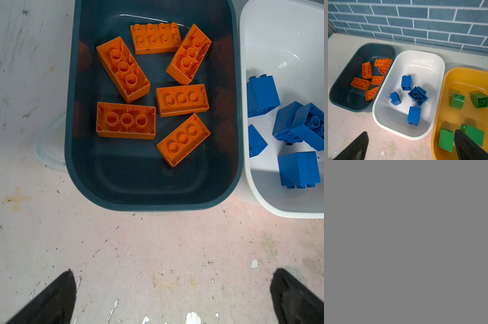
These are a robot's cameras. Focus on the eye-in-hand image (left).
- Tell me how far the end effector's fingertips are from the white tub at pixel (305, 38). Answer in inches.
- around 13.5 in
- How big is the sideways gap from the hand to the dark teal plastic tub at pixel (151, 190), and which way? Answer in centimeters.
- left by 2.4 cm
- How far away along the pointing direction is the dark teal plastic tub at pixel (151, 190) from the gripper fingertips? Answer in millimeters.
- around 136 mm
